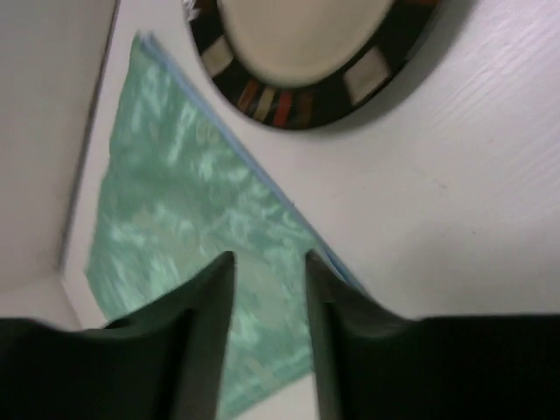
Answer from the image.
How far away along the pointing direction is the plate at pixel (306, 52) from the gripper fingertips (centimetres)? 16.0 centimetres in the pointing direction.
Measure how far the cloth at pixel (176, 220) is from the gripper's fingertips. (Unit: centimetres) Estimated at 27.8 centimetres.
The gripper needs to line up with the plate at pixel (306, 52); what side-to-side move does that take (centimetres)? 2.4 centimetres right, approximately.
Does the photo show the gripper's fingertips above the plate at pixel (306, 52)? No.
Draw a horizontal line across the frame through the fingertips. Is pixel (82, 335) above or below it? In the frame, pixel (82, 335) is below the fingertips.
